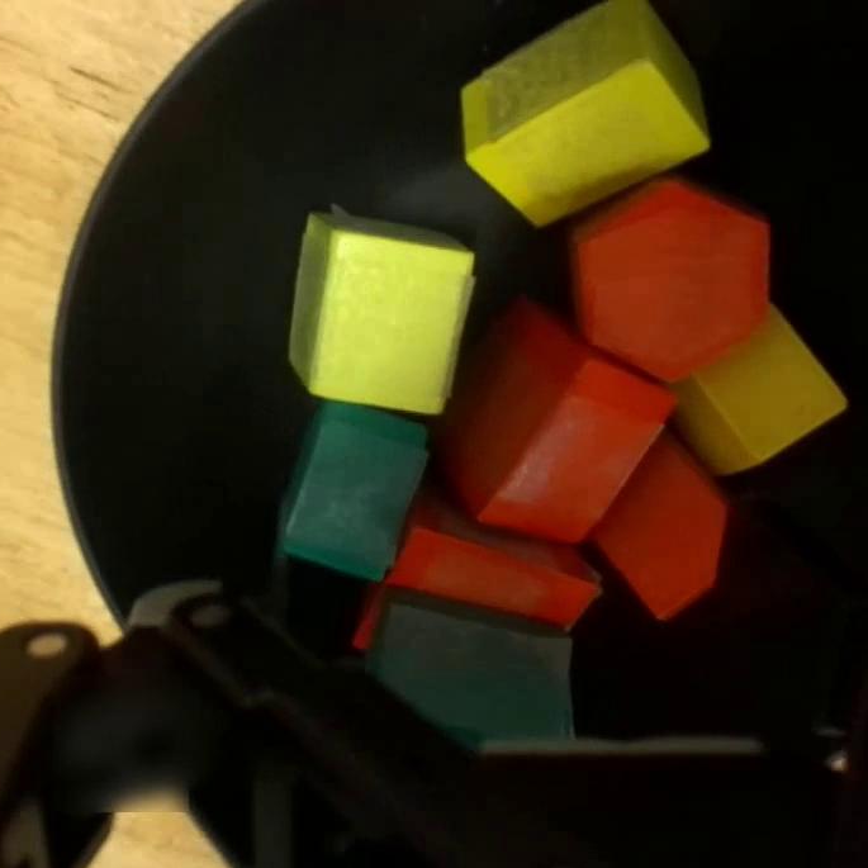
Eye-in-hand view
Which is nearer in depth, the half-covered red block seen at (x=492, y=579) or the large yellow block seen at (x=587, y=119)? the large yellow block
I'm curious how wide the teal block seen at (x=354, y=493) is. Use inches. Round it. 1 inch
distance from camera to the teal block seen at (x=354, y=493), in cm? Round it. 19 centimeters
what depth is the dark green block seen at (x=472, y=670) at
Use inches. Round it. 7 inches
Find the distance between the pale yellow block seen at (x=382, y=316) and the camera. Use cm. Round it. 18 centimeters
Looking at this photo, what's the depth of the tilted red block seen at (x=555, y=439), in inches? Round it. 7 inches
